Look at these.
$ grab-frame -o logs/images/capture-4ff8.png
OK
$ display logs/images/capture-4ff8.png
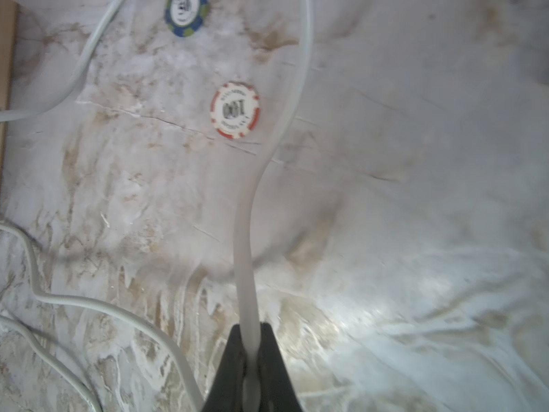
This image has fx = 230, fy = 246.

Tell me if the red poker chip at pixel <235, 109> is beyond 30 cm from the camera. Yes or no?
No

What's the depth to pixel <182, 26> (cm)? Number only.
18.2

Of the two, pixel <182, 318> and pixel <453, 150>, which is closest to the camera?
pixel <453, 150>

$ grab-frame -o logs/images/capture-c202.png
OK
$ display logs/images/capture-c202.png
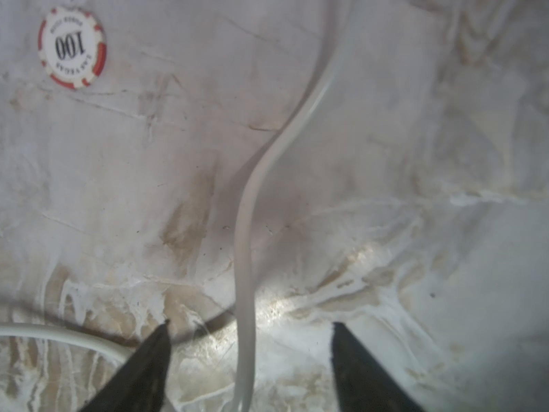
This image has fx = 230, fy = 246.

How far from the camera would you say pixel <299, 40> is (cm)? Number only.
11.5

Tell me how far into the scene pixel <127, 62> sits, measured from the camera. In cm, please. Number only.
11.8

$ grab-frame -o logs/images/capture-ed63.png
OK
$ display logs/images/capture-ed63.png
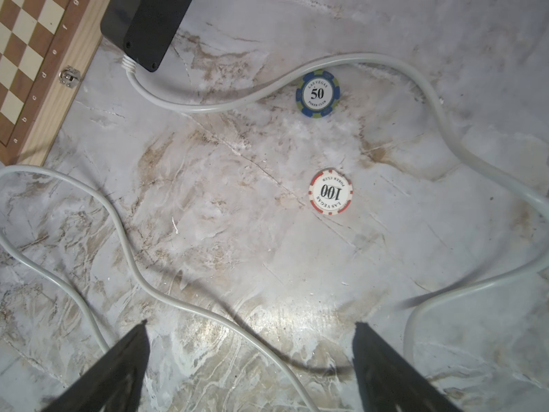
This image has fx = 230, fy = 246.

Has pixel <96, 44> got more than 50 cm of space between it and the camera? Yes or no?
No

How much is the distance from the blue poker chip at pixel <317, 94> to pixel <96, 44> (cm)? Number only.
25.0

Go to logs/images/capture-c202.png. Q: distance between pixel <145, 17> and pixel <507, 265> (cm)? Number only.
22.0

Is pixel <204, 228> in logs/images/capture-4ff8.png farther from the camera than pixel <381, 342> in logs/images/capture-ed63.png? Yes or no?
Yes

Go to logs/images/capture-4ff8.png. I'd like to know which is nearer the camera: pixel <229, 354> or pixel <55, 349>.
pixel <229, 354>

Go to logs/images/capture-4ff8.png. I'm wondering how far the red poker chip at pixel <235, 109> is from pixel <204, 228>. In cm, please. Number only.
9.3

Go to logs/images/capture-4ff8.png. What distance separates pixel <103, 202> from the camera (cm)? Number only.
21.7

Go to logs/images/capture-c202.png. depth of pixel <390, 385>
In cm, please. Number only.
6.8

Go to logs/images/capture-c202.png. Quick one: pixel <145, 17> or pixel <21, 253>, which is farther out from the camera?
pixel <21, 253>

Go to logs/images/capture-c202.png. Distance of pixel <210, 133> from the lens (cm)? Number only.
12.2

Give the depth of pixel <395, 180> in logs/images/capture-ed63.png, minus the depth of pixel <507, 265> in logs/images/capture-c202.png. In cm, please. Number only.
9.4

